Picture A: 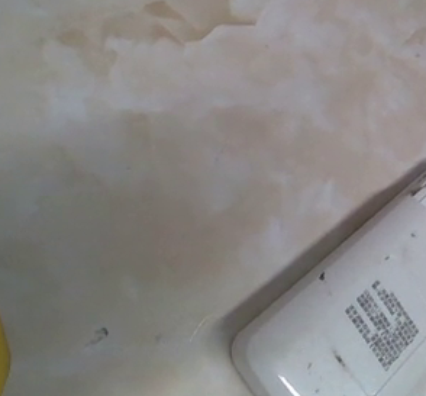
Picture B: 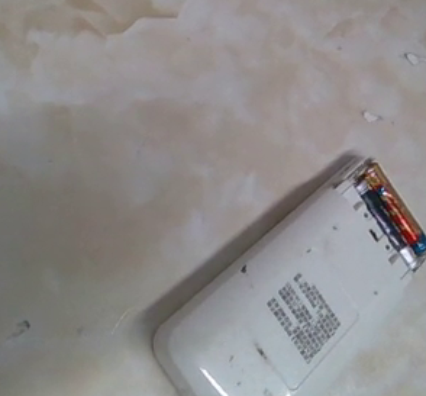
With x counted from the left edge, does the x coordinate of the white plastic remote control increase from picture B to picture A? Yes.
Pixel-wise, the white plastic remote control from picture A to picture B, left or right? Left.
